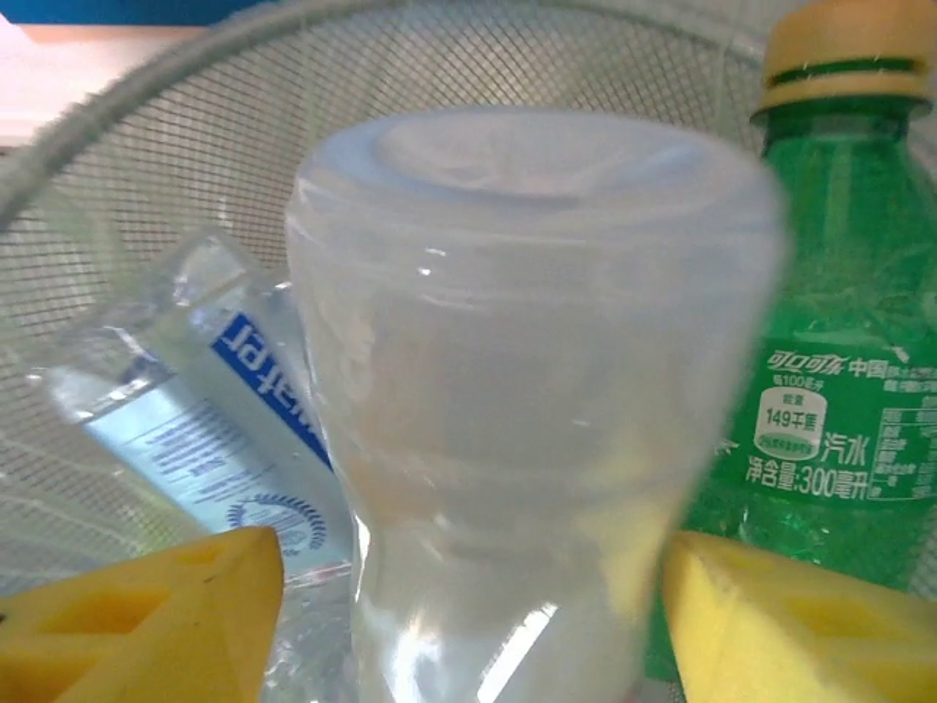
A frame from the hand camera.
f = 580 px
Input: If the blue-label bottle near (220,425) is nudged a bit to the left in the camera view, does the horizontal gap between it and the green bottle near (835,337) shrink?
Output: no
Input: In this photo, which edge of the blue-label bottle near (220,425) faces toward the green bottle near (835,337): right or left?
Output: right
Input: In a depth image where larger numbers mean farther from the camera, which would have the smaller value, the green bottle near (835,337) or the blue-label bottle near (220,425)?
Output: the green bottle
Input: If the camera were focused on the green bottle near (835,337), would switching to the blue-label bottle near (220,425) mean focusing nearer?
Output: no
